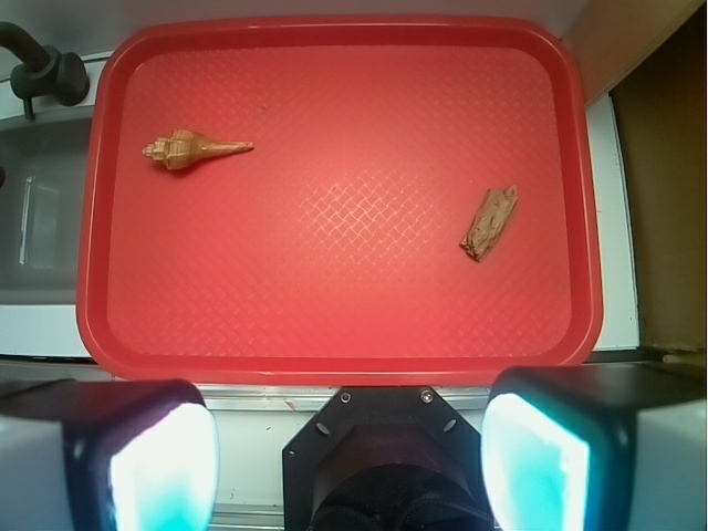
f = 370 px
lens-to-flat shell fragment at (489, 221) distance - 0.287 metres
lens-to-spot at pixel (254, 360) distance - 0.288 metres
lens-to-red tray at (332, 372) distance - 0.276 metres
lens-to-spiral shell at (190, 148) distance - 0.290 metres
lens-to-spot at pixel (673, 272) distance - 0.258 metres
